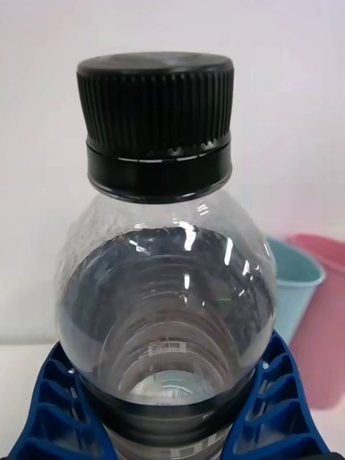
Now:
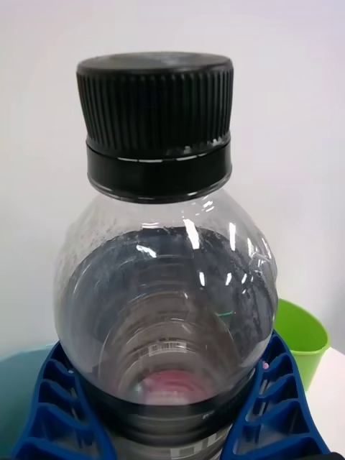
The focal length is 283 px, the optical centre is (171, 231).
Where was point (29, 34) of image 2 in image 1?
[280, 16]
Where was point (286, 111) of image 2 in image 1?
out of view
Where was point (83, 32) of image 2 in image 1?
[309, 13]
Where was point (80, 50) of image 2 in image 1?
[305, 25]
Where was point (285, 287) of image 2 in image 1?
out of view
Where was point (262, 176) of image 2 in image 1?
out of view
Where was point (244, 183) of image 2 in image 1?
out of view
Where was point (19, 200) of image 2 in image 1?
[248, 123]
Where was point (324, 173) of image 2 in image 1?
out of view
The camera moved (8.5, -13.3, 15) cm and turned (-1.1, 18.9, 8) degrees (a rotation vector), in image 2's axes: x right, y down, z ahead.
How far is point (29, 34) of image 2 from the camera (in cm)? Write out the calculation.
In image 1: (280, 16)
Lens distortion: small
Corrected for the turn = (280, 16) rotated by (1.1, -18.9, -8) degrees = (153, 12)
Shift in x = 153 - 29 = 124 px
Pixels from centre = 153 - 171 = -18 px
Depth = (focal length × move right - pixels from centre × move ahead) / shift = (283 × 8.5 - (-18) × 15) / 124 = (2405.5 - (-270)) / 124 = 2675.5 / 124 = 21.6 cm
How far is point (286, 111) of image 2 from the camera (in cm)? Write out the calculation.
In image 1: out of view, so can't triangulate
Depth by eye ≈ 41.7 cm
